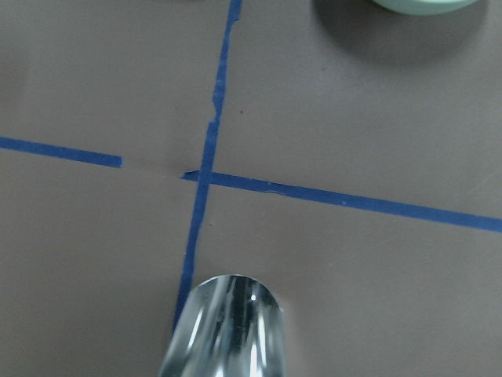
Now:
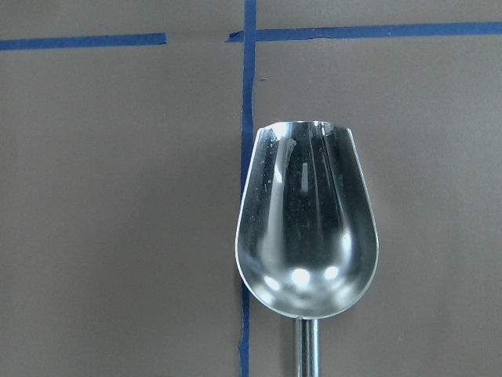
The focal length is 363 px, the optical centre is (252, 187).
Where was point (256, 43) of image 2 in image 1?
[210, 186]
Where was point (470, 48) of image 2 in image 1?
[422, 234]
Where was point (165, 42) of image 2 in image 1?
[120, 166]
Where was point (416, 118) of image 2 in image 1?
[355, 296]
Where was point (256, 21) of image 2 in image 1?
[213, 163]
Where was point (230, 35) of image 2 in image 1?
[186, 173]
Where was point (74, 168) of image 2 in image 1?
[10, 276]
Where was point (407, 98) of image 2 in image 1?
[350, 273]
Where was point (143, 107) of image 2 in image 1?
[87, 228]
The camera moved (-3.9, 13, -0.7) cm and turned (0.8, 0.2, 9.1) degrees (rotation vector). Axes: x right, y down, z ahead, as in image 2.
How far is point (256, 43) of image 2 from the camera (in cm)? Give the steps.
Match in image 1: (210, 186)
Lens distortion: small
With the camera's turn undone = (210, 186) rotated by (-0.8, -0.2, -9.1) degrees = (209, 198)
Shift in y = 198 - 43 = 155 px
Pixels from centre = 198 - 187 = 11 px
Depth = (focal length · move down - pixels from centre · move ahead) / shift = (363 · 13 - 11 · (-0.7)) / 155 = (4719 - (-7.7)) / 155 = 4726.7 / 155 = 30.5 cm
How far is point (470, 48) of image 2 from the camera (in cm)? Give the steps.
Match in image 1: (422, 234)
Lens distortion: small
With the camera's turn undone = (422, 234) rotated by (-0.8, -0.2, -9.1) degrees = (426, 212)
Shift in y = 212 - 48 = 164 px
Pixels from centre = 212 - 187 = 25 px
Depth = (focal length · move down - pixels from centre · move ahead) / shift = (363 · 13 - 25 · (-0.7)) / 164 = (4719 - (-17.5)) / 164 = 4736.5 / 164 = 28.9 cm
